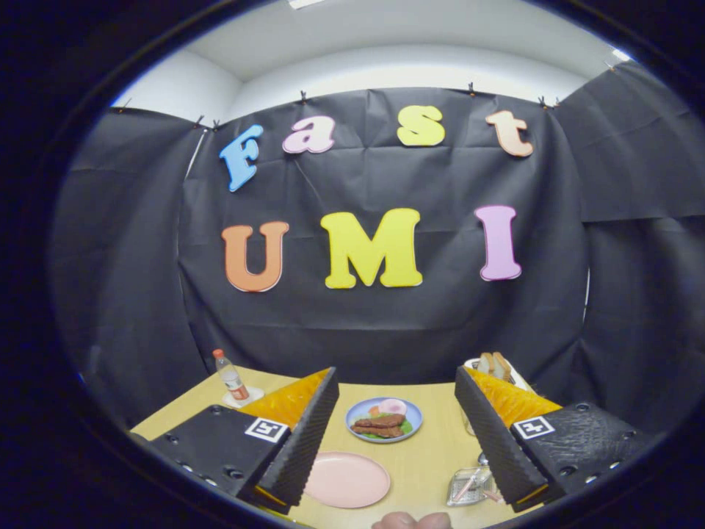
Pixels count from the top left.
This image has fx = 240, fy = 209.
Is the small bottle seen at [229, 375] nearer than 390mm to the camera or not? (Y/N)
N
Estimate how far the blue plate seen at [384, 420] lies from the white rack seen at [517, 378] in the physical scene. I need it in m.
It's about 0.348m.
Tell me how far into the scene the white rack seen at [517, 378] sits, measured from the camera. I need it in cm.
37.4cm.
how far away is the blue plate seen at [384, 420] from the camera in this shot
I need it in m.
I'd say 0.467m.
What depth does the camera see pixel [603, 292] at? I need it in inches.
It's 19.0in away.
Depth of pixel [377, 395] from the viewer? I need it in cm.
It's roughly 63.3cm from the lens.
